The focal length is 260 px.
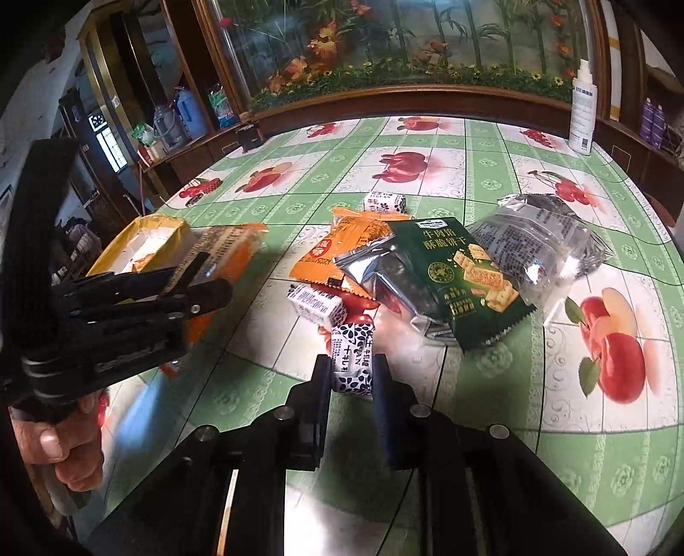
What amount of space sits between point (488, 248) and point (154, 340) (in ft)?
0.584

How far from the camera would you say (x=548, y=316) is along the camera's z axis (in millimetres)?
130

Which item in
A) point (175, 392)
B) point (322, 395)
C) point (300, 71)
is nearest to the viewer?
point (322, 395)

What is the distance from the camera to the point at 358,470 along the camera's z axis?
10.7 centimetres

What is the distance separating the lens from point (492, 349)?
13.0cm

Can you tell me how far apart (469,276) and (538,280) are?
0.131 ft

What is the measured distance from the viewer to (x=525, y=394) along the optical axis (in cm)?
10.8

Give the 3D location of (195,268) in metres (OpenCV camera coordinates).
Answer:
(-0.105, -0.018, 0.158)

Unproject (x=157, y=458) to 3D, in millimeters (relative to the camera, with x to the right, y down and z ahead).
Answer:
(-134, 114, 120)

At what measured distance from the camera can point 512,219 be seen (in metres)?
0.135

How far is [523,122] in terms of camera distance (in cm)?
72.9

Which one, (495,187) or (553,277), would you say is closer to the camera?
(553,277)

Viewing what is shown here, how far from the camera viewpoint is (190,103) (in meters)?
1.032

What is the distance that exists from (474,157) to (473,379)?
0.279 m

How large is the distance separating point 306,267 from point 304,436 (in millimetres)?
127

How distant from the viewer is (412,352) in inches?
5.53

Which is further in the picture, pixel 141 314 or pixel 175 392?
pixel 175 392

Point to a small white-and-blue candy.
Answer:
(353, 363)

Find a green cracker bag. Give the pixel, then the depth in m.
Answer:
[462, 282], 0.123 m

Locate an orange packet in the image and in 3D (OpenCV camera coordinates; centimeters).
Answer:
(342, 248), at (-0.4, -3.1, 17.2)

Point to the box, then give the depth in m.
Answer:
(141, 233), 0.320 m
